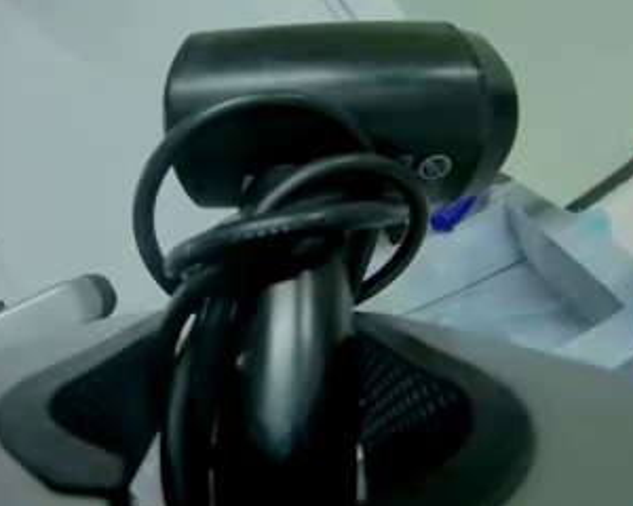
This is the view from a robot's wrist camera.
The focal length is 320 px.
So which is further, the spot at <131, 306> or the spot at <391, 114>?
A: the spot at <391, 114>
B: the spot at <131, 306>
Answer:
B: the spot at <131, 306>
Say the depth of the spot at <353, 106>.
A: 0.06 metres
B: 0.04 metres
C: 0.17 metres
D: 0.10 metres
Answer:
D: 0.10 metres
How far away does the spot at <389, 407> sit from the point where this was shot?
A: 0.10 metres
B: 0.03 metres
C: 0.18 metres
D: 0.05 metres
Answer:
A: 0.10 metres
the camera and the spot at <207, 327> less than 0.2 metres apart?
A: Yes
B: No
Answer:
A: Yes
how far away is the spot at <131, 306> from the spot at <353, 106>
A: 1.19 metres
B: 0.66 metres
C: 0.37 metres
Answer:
A: 1.19 metres
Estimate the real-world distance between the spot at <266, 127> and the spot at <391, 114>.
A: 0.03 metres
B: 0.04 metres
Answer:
B: 0.04 metres
